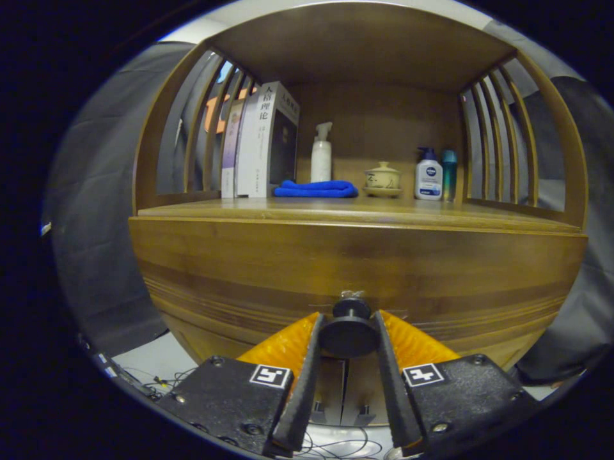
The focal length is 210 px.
camera range to the teal bottle seen at (448, 166): 371 mm.
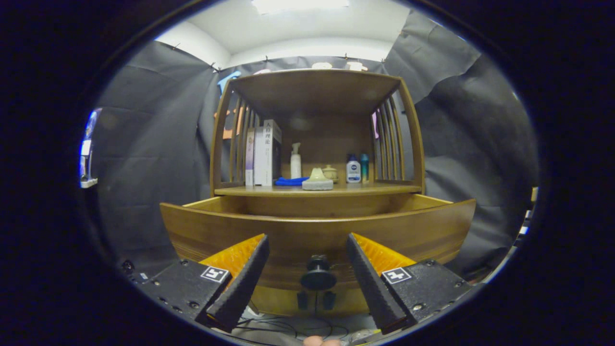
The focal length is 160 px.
camera range to pixel (442, 164): 678 mm.
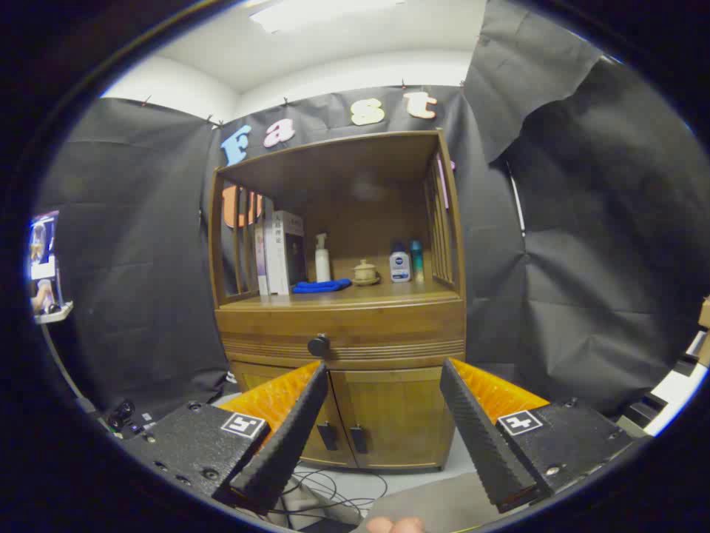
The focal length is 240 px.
camera range to the small lidded jar seen at (365, 272): 710 mm.
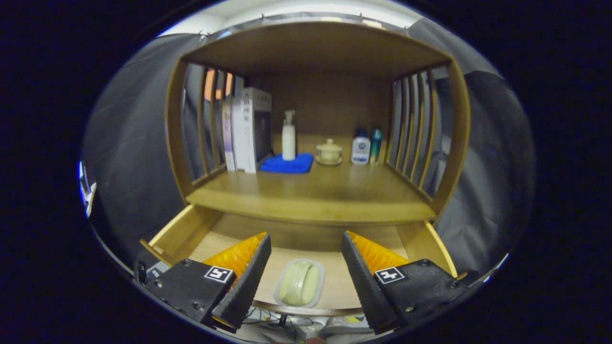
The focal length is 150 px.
camera range to the countertop seen at (311, 198): 293 mm.
